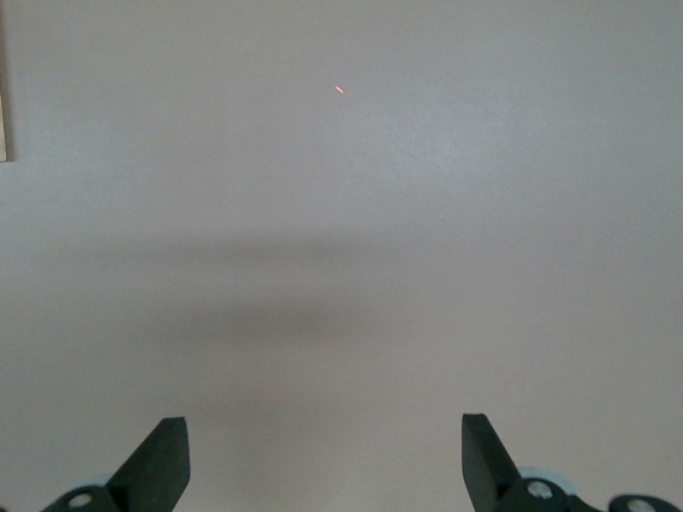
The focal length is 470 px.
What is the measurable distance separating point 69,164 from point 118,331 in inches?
8.60

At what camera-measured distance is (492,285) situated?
0.573 m

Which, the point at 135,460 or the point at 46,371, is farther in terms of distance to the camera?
the point at 46,371

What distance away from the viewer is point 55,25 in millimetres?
557

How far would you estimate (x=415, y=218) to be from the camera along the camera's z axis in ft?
1.858

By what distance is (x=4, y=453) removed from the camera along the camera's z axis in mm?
645

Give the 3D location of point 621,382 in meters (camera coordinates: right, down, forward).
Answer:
(0.359, 0.163, 0.582)

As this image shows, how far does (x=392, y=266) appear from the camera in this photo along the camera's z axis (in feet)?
1.893

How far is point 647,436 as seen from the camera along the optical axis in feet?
1.938

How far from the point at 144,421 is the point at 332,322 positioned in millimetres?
288

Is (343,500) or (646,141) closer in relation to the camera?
(646,141)

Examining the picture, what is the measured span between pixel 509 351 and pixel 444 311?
9.8 centimetres

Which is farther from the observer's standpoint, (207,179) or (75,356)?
(75,356)

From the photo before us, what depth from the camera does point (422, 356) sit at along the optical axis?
23.29 inches

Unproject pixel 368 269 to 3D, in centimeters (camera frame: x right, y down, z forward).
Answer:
(3.4, 1.7, 57.9)

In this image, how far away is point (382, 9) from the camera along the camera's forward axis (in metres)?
0.532

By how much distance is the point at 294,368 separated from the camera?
0.604m

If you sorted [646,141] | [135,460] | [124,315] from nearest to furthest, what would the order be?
[135,460], [646,141], [124,315]

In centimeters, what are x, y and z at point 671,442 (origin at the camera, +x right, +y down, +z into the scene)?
(43.1, 24.4, 59.0)

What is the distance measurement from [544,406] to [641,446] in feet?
0.464

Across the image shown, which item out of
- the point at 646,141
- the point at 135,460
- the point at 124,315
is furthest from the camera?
the point at 124,315

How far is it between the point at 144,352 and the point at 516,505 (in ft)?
1.952

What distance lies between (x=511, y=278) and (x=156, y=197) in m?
0.451
